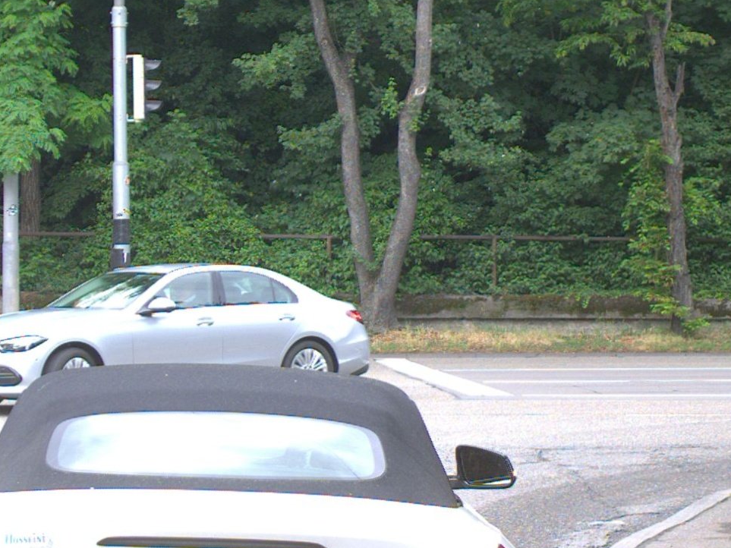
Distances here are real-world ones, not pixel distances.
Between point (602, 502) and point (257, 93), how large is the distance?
2583 centimetres

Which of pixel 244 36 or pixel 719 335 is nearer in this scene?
pixel 719 335

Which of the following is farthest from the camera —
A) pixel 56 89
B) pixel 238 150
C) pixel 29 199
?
pixel 29 199

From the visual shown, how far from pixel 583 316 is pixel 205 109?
718 cm

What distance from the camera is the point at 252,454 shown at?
721 cm

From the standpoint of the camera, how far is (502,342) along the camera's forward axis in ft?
125

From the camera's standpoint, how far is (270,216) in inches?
1579

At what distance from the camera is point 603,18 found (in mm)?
39021

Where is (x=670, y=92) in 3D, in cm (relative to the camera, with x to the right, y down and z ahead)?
(470, -278, 4049)

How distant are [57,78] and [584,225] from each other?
8.33m

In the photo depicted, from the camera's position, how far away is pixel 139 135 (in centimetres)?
3784

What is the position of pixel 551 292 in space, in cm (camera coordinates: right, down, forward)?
(283, 28, 3991)

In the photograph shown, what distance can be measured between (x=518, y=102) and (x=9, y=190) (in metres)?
8.49

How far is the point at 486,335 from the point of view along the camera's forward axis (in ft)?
126

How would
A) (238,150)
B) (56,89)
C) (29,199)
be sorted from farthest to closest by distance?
(29,199) > (238,150) > (56,89)

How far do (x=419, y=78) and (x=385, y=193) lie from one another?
4.31 meters

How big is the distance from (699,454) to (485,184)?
805 inches

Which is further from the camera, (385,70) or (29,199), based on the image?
(29,199)

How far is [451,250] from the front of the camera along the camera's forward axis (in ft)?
130

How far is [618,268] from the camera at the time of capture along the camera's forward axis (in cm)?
4018

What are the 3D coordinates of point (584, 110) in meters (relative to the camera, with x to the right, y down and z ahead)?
(3.46, -2.56, 41.42)

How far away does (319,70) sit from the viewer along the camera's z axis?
129 ft

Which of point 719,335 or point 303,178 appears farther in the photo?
point 303,178
